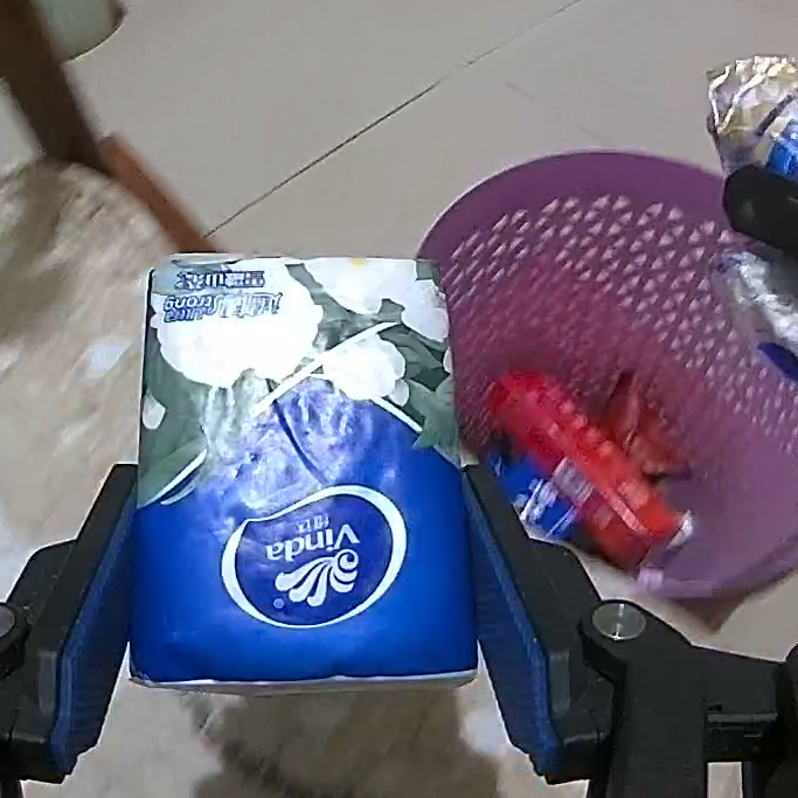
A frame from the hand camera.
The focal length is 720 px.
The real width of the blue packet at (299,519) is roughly 4.9 cm.
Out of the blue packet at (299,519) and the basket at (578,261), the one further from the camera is the basket.
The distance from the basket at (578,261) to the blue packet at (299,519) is 30.5 cm.
